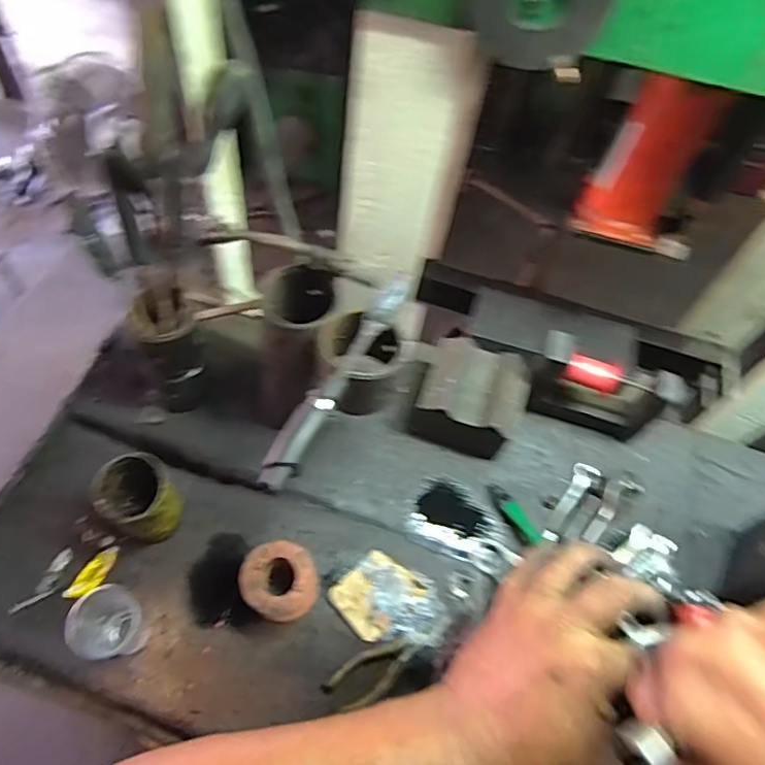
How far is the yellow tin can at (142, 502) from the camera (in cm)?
68.0
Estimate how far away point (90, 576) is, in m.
0.686
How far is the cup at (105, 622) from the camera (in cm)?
62.0
